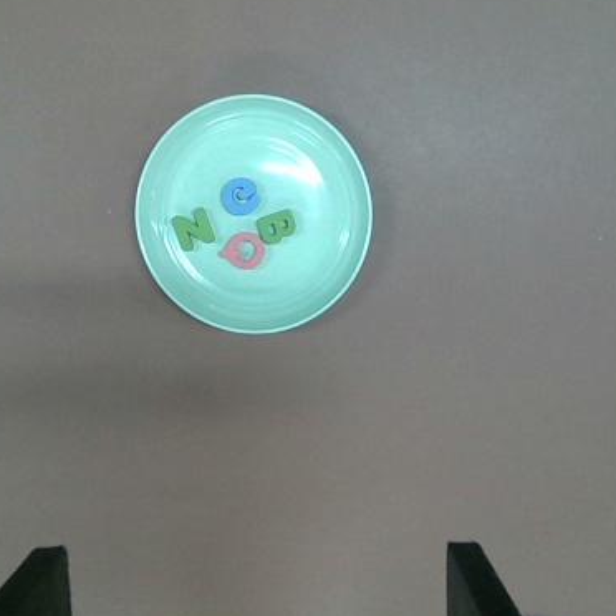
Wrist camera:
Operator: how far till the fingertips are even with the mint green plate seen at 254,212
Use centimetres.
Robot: about 40.6 centimetres
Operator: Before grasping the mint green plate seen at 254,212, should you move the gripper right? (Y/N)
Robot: N
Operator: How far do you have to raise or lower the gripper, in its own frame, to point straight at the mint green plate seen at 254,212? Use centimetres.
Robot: up by 10.8 centimetres
